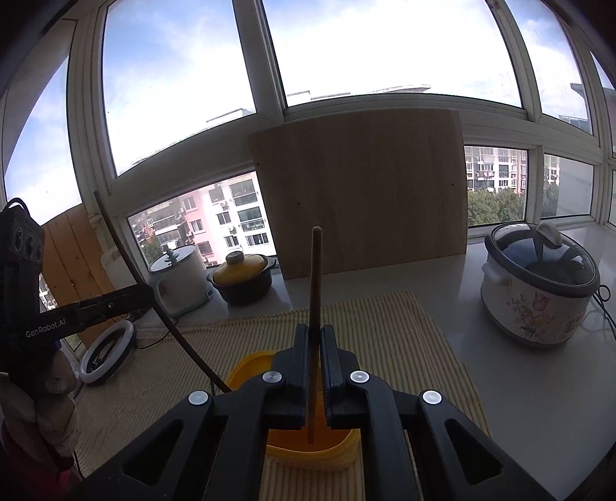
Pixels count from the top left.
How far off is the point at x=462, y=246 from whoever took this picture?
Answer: 60.3 centimeters from the camera.
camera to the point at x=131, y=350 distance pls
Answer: Maybe 48.3 centimeters.
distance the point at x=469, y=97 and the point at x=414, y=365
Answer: That's roughly 77.9 centimeters.
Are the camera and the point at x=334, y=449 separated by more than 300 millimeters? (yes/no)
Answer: No
